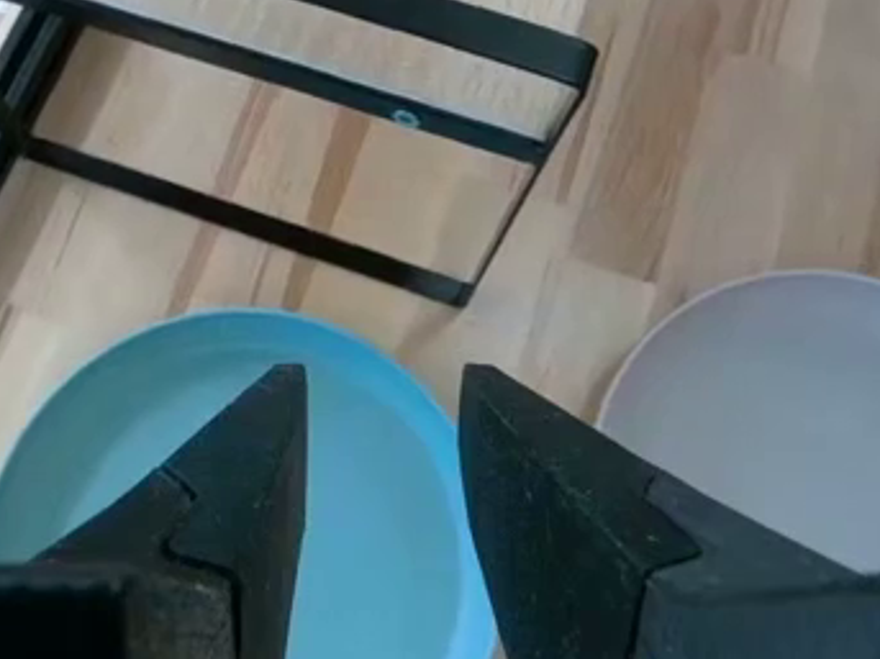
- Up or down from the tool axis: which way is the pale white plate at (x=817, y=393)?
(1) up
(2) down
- (2) down
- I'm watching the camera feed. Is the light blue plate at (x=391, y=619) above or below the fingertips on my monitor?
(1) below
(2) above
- (1) below
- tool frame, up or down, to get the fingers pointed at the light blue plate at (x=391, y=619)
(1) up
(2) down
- (2) down
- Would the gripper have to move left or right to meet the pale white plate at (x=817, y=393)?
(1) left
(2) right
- (2) right
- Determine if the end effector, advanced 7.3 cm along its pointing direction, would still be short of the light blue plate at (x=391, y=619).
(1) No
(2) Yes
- (2) Yes
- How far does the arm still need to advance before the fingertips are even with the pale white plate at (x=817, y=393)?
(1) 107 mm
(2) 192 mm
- (2) 192 mm
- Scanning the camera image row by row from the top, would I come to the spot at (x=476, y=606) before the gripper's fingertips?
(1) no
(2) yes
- (1) no
